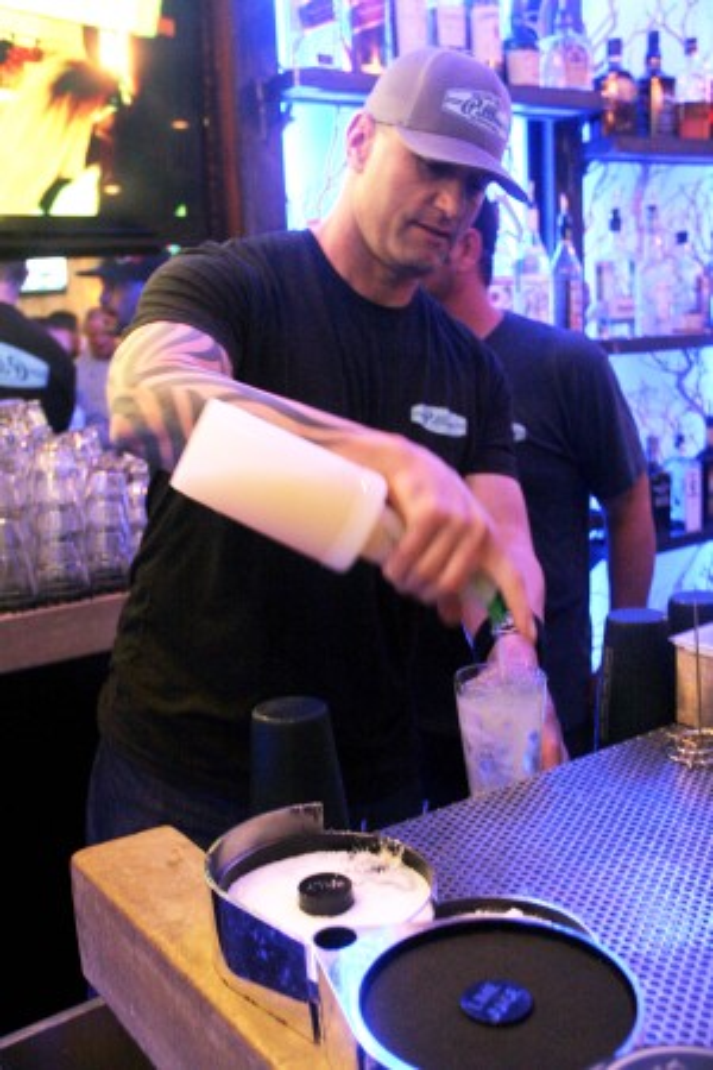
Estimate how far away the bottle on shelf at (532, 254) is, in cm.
269.5
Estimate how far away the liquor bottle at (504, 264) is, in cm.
276.0
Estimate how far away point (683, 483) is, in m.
3.05
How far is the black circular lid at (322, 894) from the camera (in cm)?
69.8
